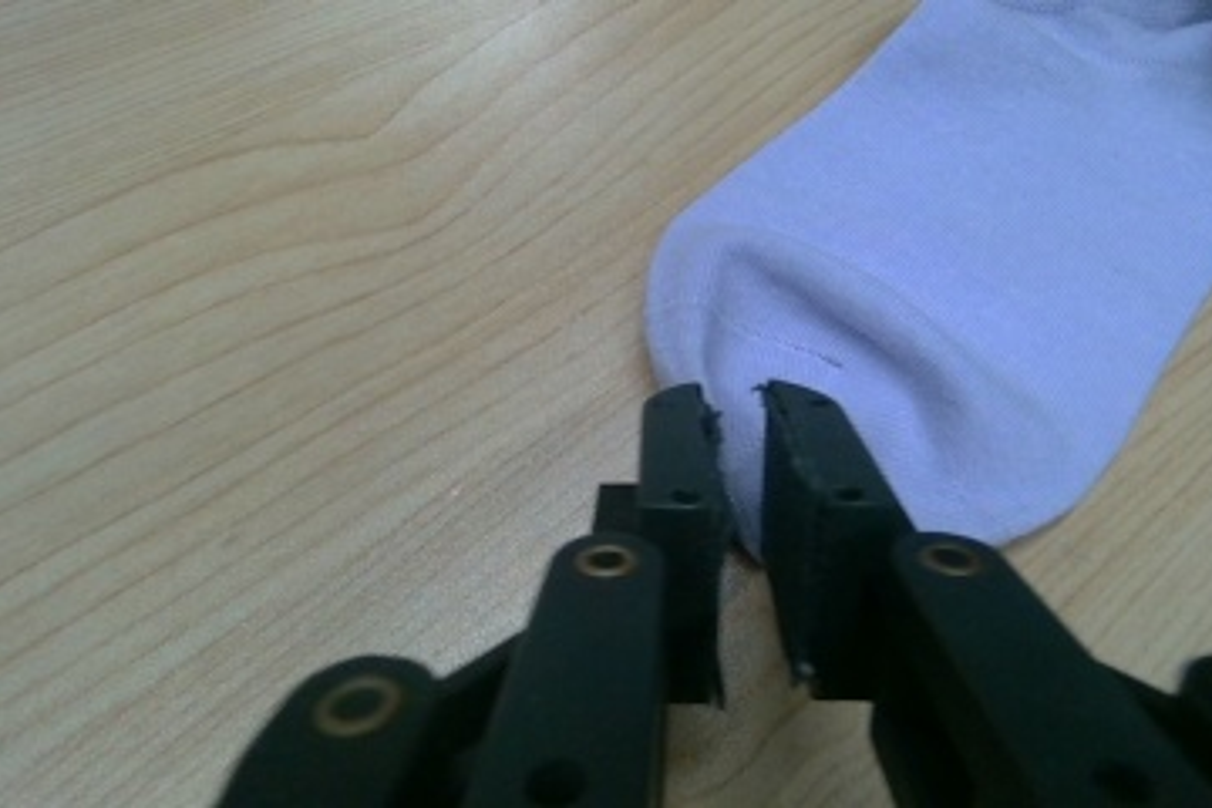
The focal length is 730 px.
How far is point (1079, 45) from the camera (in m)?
0.16
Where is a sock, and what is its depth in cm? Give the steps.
Position in the image: (957, 260)
Endpoints: (855, 77), (1141, 408)
Size in the image = sqrt((1141 - 855)^2 + (408 - 77)^2) = 437 px
Physical size: about 8.6 cm
Distance = focal length * physical size / size in the image = 730 * 8.6 / 437 = 14.4 cm
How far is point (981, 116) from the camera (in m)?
0.15
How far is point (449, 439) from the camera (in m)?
0.12
